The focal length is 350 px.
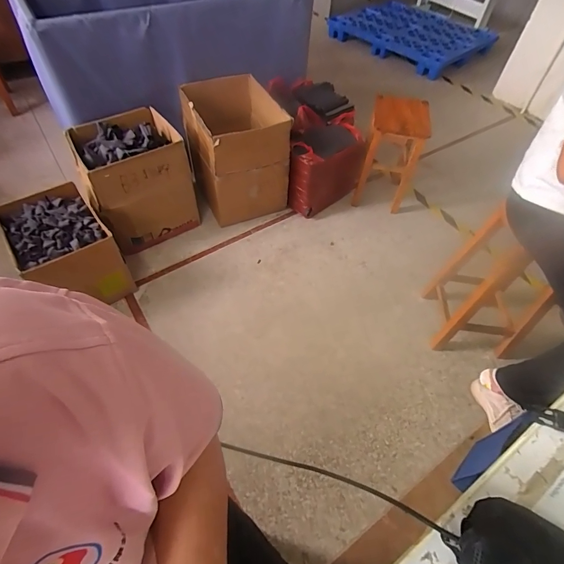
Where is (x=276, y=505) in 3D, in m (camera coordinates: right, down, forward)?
(-0.016, 0.662, 1.047)

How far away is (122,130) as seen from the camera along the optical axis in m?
1.550

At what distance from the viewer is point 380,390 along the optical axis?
4.259 feet

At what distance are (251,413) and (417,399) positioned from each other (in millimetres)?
586

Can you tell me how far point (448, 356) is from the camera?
137.8cm

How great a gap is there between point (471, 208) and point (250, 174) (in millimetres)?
1191

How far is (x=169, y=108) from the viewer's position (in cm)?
164.3

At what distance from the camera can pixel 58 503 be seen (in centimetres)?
17.5

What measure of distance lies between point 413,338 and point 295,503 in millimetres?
773

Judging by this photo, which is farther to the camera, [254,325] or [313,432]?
[254,325]

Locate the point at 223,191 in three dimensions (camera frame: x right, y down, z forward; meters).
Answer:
(-0.275, -0.426, 1.663)

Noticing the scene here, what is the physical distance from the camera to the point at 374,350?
1.430 m

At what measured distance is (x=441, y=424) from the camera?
3.949 feet

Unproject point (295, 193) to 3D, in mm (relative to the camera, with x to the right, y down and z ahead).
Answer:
(69, -437, 1750)

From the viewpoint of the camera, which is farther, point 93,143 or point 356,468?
point 93,143

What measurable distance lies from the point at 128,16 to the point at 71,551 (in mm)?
1835

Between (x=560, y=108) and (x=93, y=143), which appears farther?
(x=93, y=143)

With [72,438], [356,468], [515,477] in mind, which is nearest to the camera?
[72,438]

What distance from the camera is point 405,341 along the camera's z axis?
144.7cm

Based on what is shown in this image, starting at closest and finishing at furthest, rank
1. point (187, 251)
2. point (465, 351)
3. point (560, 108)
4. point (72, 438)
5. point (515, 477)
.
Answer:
point (72, 438) < point (515, 477) < point (560, 108) < point (465, 351) < point (187, 251)

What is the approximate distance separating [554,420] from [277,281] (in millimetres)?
1197

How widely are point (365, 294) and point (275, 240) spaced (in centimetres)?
49.8

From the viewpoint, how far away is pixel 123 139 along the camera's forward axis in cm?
156.1
